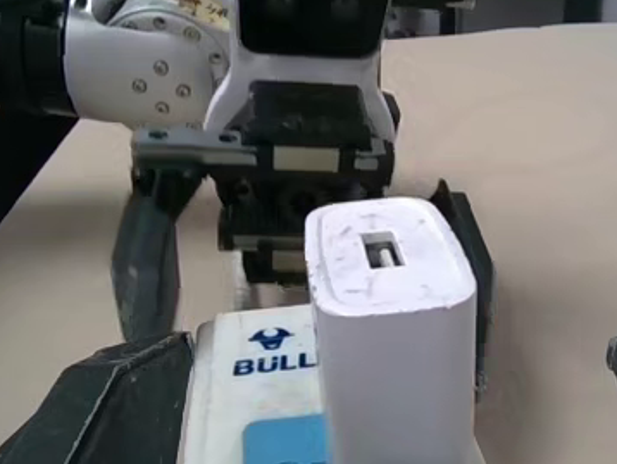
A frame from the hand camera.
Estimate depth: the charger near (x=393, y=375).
About 89 mm.
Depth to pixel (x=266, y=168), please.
About 199 mm.
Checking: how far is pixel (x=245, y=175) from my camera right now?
About 200 mm.
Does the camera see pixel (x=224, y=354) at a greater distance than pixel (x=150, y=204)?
No.
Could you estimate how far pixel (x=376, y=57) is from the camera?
About 207 mm.
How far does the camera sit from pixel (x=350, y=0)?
About 187 mm.
